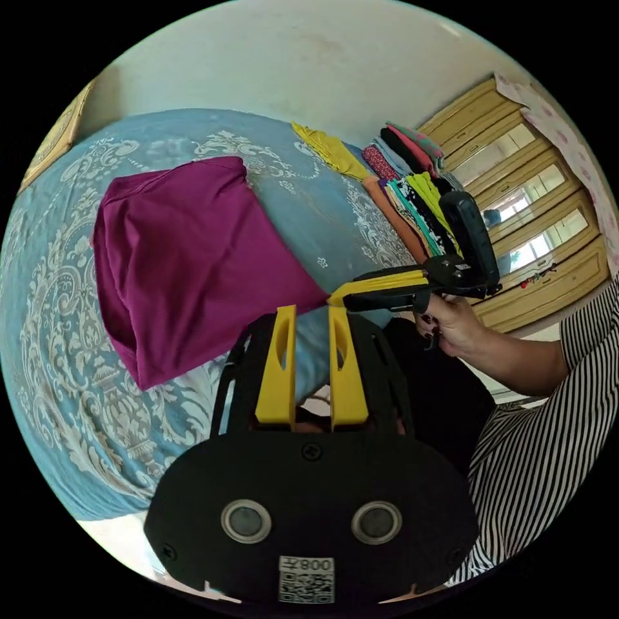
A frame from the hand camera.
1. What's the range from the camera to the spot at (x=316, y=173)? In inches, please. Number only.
22.5
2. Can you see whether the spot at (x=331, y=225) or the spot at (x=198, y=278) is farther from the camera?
spot at (x=331, y=225)
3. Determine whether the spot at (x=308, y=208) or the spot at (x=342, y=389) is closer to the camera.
spot at (x=342, y=389)
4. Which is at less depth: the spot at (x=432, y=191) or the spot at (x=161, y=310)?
spot at (x=161, y=310)
